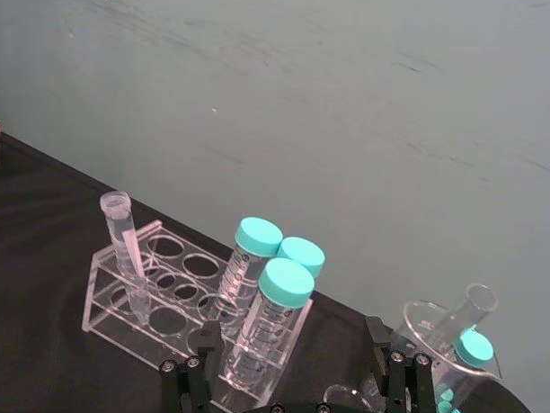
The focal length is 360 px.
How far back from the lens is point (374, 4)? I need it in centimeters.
61.5 centimeters
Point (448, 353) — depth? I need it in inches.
10.1 inches
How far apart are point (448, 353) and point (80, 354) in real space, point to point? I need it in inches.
10.8 inches
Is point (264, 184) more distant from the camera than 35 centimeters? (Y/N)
Y
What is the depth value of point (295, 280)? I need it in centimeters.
22.0 centimeters
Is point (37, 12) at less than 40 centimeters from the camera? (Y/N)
N
